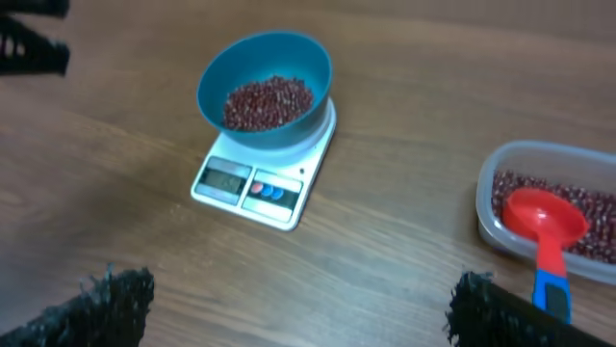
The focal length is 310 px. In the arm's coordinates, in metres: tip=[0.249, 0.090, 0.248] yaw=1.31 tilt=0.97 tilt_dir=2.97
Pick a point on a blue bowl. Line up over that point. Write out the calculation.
Blue bowl: at (283, 53)
Spot straight below the gripper: (337, 336)
Gap right in the image ≈ -0.057 m
Gap up in the image ≈ 0.344 m
Image right, in the arm's axes = (cos(yaw), sin(yaw)) = (cos(1.31), sin(1.31)) = (0.258, 0.966)
Image up, in the arm's axes = (-sin(yaw), cos(yaw)) = (-0.966, 0.258)
Move = gap right · image right + gap up · image up = -0.057 · (0.258, 0.966) + 0.344 · (-0.966, 0.258) = (-0.347, 0.034) m
Target = tip + move = (0.249, 0.090) + (-0.347, 0.034) = (-0.098, 0.124) m
Distance to move = √((-0.347)² + 0.034²) = 0.349 m
Lined up to begin with (within 0.02 m)? 0.349 ≥ 0.02, so no
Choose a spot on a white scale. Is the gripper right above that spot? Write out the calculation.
White scale: at (253, 182)
Spot straight below the gripper: (337, 336)
Gap right in the image ≈ -0.099 m
Gap up in the image ≈ 0.176 m
Image right, in the arm's axes = (cos(yaw), sin(yaw)) = (cos(1.31), sin(1.31)) = (0.258, 0.966)
Image up, in the arm's axes = (-sin(yaw), cos(yaw)) = (-0.966, 0.258)
Move = gap right · image right + gap up · image up = -0.099 · (0.258, 0.966) + 0.176 · (-0.966, 0.258) = (-0.196, -0.050) m
Target = tip + move = (0.249, 0.090) + (-0.196, -0.050) = (0.053, 0.040) m
Distance to move = √((-0.196)² + (-0.050)²) = 0.202 m
Lined up (within 0.02 m)? 0.202 ≥ 0.02, so no
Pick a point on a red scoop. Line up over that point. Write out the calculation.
Red scoop: at (542, 217)
Spot straight below the gripper: (337, 336)
Gap right in the image ≈ 0.209 m
Gap up in the image ≈ 0.103 m
Image right, in the arm's axes = (cos(yaw), sin(yaw)) = (cos(1.31), sin(1.31)) = (0.258, 0.966)
Image up, in the arm's axes = (-sin(yaw), cos(yaw)) = (-0.966, 0.258)
Move = gap right · image right + gap up · image up = 0.209 · (0.258, 0.966) + 0.103 · (-0.966, 0.258) = (-0.046, 0.228) m
Target = tip + move = (0.249, 0.090) + (-0.046, 0.228) = (0.203, 0.318) m
Distance to move = √((-0.046)² + 0.228²) = 0.233 m
Lined up to begin with (within 0.02 m)? 0.233 ≥ 0.02, so no
